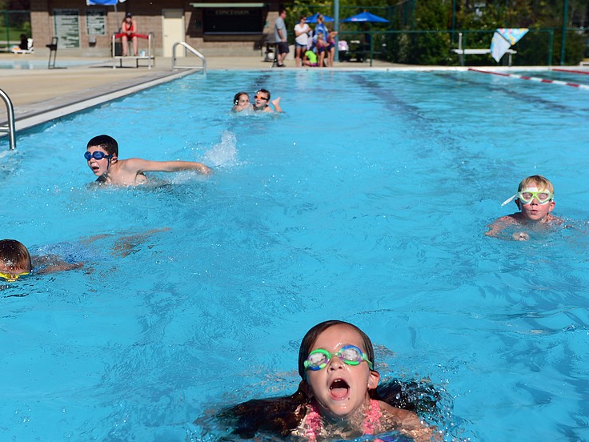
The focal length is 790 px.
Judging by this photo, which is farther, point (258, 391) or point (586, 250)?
point (586, 250)

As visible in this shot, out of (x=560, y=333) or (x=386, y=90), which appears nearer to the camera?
(x=560, y=333)

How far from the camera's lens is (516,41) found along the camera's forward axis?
25760 millimetres

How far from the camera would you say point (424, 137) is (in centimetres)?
1091

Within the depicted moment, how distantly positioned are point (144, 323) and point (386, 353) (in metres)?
1.31

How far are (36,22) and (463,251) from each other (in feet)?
114

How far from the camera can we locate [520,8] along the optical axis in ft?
101

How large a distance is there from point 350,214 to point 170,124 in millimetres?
6220

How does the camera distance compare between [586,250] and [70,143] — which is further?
[70,143]

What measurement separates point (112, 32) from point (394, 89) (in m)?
21.2

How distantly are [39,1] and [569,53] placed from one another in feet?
75.9

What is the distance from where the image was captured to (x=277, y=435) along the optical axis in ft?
9.07

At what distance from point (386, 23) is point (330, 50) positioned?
14473mm

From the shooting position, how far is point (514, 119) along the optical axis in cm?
1273

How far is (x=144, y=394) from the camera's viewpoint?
3.41m

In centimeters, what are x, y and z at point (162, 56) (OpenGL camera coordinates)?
(-602, 747, -3601)

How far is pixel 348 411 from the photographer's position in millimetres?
2620

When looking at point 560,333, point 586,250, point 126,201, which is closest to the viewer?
point 560,333

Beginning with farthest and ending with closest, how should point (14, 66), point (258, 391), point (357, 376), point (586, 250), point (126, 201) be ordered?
point (14, 66) > point (126, 201) > point (586, 250) > point (258, 391) > point (357, 376)

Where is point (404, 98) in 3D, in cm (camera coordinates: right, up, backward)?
(227, 253, -1638)

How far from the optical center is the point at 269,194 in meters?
7.33

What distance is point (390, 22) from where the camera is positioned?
36.3 metres

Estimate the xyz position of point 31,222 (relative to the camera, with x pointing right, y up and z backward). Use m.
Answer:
(-2.14, -0.01, -6.42)
